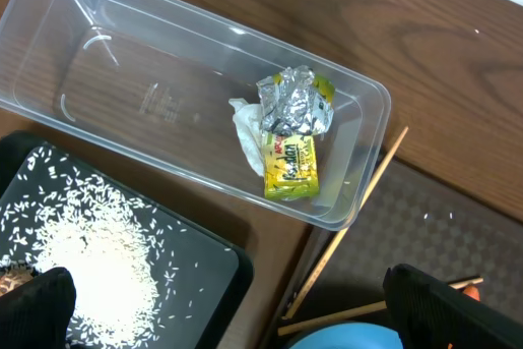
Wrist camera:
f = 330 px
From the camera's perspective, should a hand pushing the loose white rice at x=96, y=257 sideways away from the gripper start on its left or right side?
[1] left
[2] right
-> 2
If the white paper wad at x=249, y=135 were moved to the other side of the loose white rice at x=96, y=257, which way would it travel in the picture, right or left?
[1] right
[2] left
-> 2
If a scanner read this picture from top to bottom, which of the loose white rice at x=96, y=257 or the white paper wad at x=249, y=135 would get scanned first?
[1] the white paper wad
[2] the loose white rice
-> 1
